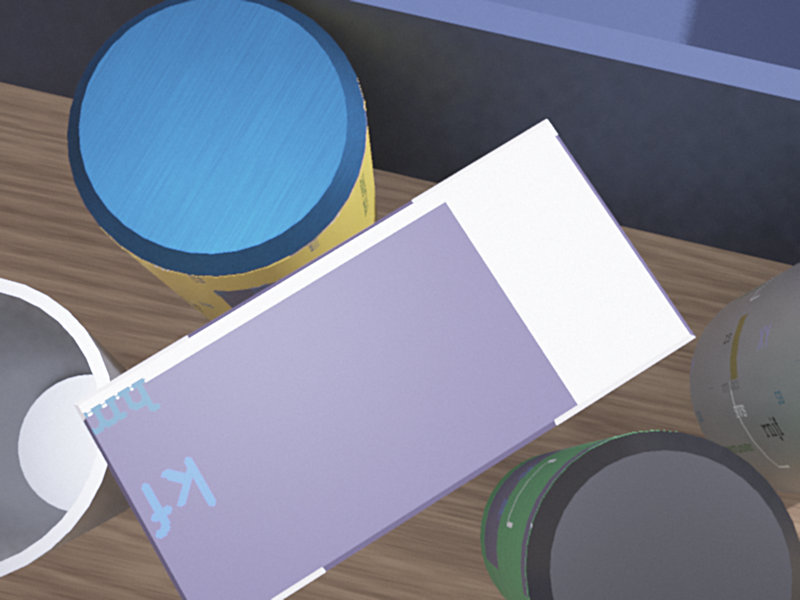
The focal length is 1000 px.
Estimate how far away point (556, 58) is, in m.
0.226
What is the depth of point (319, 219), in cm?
21.4
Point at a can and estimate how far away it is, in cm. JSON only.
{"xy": [222, 146], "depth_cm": 21.5}
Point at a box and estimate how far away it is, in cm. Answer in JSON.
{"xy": [381, 375], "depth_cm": 14.8}
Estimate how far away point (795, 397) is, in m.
0.237
